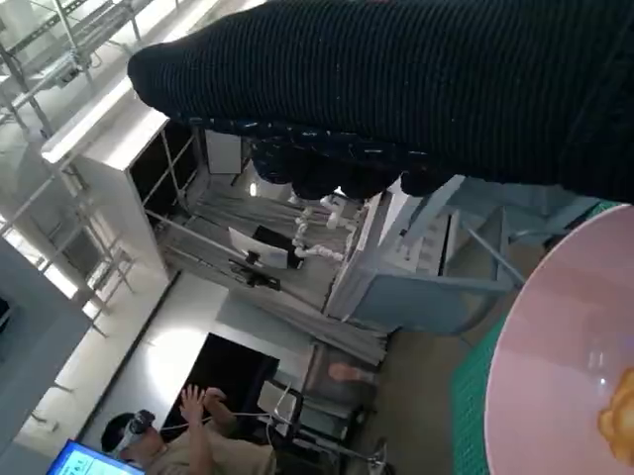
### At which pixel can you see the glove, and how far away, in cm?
(396,89), 7 cm

